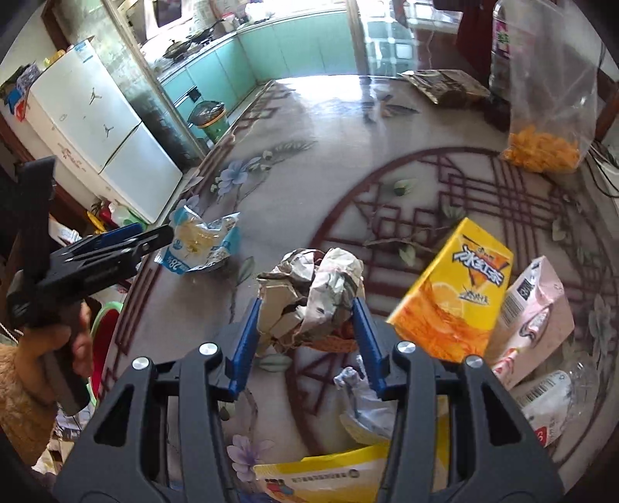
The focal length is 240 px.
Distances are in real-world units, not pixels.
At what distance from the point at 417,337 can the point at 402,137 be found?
262 mm

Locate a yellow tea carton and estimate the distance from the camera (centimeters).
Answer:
(453, 294), 11.8 centimeters

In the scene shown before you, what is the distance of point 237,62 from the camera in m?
1.868

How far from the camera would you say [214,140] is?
1.695 m

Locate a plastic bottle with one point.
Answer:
[553, 402]

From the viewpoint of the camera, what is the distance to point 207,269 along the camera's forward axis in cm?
23.6

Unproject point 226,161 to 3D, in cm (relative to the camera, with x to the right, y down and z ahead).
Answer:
(-12.5, -12.3, 33.4)

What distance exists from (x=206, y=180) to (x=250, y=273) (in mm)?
181

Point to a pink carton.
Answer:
[538, 313]

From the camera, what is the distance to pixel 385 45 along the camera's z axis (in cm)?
64.2

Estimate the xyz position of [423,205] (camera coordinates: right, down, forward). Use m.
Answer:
(0.117, -0.038, 0.219)

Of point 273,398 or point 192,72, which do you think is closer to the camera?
point 273,398

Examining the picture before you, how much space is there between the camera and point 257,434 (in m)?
0.150

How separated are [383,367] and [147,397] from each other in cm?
7.8

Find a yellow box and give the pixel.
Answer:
[321, 480]

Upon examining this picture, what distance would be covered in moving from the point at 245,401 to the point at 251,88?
2.849 metres

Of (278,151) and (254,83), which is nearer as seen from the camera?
(278,151)

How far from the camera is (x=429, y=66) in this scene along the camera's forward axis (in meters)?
0.619

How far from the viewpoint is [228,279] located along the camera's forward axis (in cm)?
23.2

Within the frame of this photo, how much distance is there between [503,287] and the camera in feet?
0.374

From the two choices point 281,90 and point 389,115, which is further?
point 281,90
